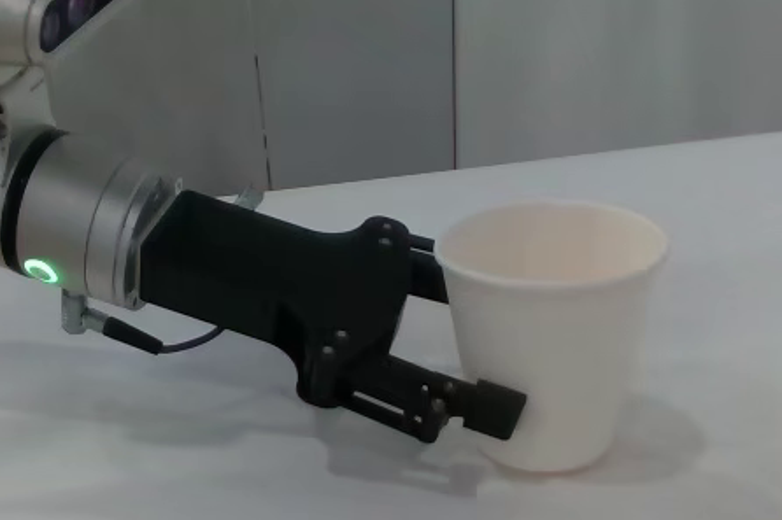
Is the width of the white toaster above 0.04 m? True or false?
I don't see any white toaster in this image.
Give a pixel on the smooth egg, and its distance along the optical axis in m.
No smooth egg in view, so I can't say.
